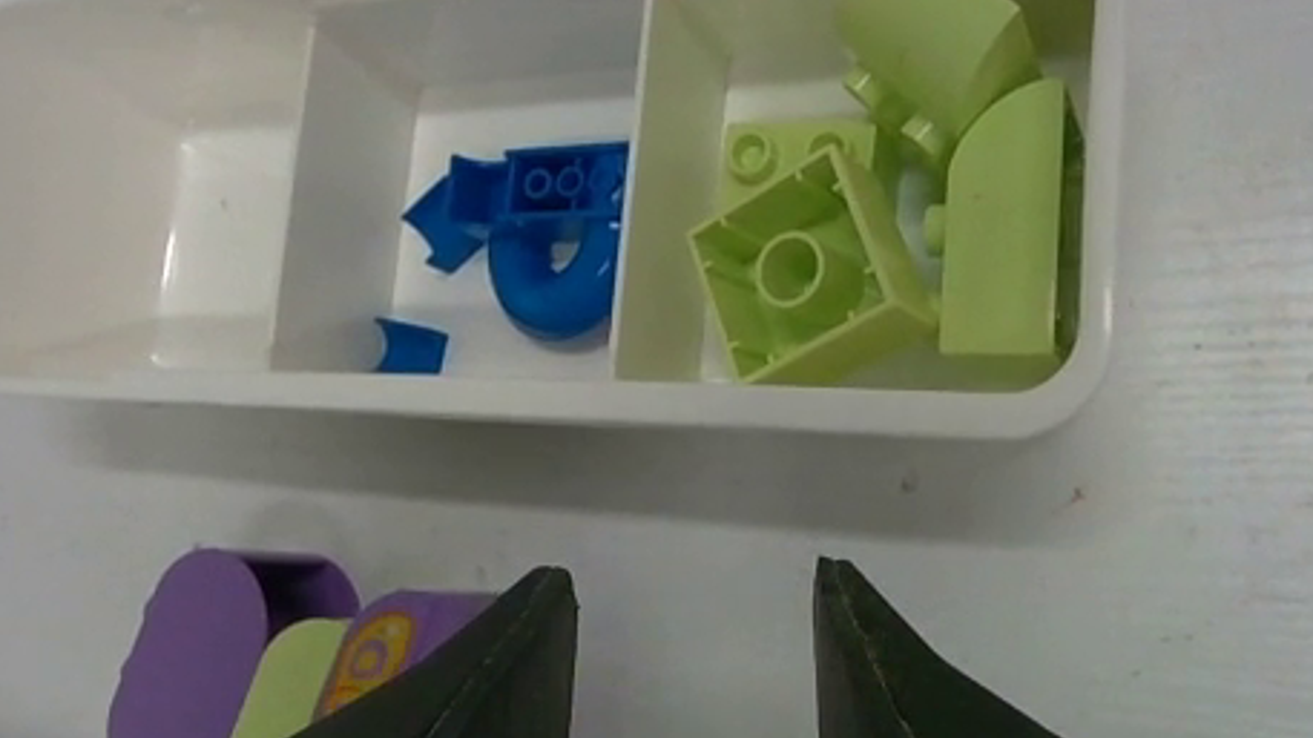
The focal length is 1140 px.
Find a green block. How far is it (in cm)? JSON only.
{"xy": [814, 282], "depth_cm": 18.7}
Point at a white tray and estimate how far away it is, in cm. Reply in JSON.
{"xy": [193, 139], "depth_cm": 32.0}
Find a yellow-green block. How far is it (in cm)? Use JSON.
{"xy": [297, 664], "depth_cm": 24.5}
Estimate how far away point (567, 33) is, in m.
0.245
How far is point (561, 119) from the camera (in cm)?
26.7
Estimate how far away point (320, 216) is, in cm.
25.7
